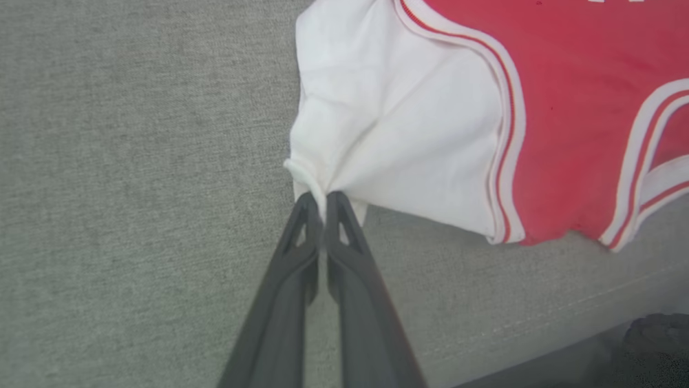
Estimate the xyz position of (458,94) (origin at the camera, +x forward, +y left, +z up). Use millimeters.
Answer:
(154, -53, 46)

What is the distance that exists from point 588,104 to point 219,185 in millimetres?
191

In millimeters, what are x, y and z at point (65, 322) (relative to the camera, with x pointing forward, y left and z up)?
(122, 105, -48)

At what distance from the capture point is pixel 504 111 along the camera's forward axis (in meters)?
0.161

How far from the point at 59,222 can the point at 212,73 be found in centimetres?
8.8

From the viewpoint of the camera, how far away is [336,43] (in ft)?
0.513

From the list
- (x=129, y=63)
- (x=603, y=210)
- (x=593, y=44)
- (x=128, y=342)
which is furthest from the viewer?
(x=593, y=44)

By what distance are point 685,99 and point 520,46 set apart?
104 millimetres

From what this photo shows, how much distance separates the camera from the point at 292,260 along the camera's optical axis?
0.076m

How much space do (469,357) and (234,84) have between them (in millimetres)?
161

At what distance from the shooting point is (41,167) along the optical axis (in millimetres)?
130

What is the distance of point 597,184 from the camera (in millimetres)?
170

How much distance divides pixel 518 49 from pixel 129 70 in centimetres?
19.4

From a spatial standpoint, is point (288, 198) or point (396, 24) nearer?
point (288, 198)

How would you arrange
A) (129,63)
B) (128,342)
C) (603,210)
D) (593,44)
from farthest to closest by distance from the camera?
(593,44)
(603,210)
(129,63)
(128,342)

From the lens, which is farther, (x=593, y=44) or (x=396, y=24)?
(x=593, y=44)

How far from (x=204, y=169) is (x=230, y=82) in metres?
0.043

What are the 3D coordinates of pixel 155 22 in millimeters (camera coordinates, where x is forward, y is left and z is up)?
(154, 91, 83)

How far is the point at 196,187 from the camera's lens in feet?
0.454

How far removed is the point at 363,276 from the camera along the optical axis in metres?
0.073

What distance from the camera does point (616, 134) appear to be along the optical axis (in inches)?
6.93

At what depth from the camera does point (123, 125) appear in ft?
0.456
